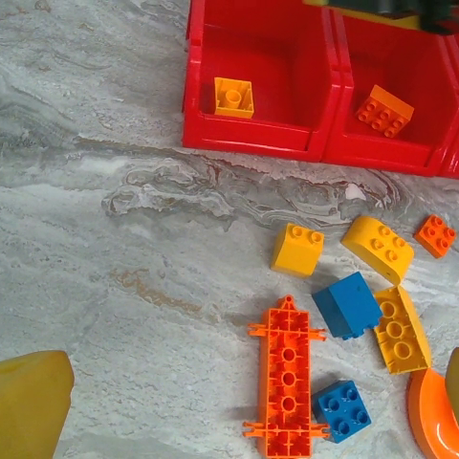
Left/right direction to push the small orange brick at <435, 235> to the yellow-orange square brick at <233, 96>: left.
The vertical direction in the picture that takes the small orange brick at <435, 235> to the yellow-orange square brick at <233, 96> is up.
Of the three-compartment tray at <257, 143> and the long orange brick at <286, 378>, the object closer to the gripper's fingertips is the long orange brick.
